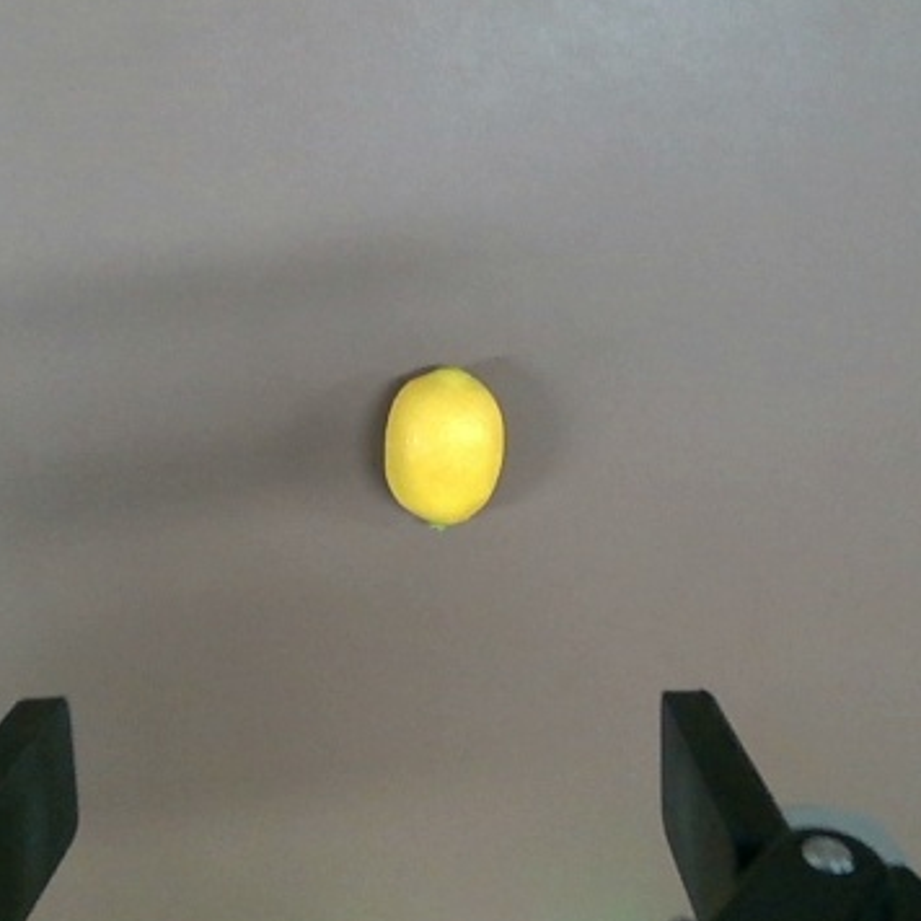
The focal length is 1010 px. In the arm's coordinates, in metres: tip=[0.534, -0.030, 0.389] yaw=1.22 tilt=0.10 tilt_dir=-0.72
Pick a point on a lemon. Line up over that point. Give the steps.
Lemon: pixel (446, 446)
Where the gripper would land: (435, 299)
Gap right in the picture ≈ 0.006 m
Gap up in the picture ≈ -0.067 m
Picture right, in the arm's axes = (cos(yaw), sin(yaw)) = (cos(1.22), sin(1.22)) = (0.344, 0.939)
Picture up, in the arm's axes = (-sin(yaw), cos(yaw)) = (-0.939, 0.344)
Move = gap right * picture right + gap up * picture up = 0.006 * (0.344, 0.939) + (-0.067) * (-0.939, 0.344) = (0.065, -0.017) m
Goal = tip + move = (0.534, -0.030) + (0.065, -0.017) = (0.599, -0.047) m
Distance to move = sqrt(0.065^2 + (-0.017)^2) = 0.067 m
Already lined up (within 0.02 m)? 0.067 >= 0.02, so no
